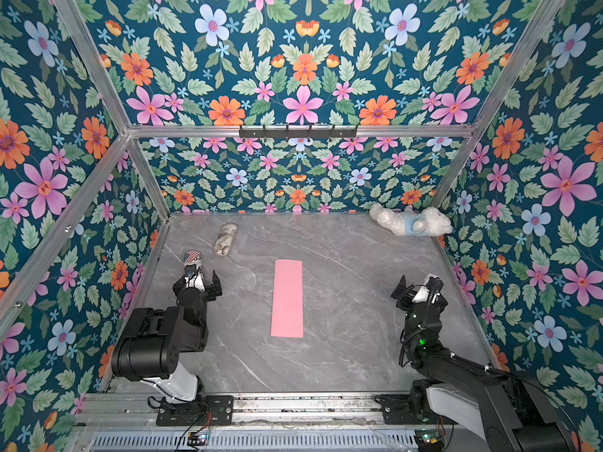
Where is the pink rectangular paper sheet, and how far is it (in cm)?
(287, 318), 92.1 cm
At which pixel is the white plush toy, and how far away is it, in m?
(428, 221), 1.073 m
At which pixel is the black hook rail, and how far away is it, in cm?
(264, 134), 92.7 cm
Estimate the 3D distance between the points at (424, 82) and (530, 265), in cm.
61.6
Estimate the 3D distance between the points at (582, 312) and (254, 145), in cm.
101.5
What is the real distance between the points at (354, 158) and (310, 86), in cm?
32.4
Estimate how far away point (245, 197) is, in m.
1.193
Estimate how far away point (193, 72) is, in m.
0.816
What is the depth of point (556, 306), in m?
0.700
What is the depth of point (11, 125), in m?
0.578
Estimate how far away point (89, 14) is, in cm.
71.3
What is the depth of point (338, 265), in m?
1.058
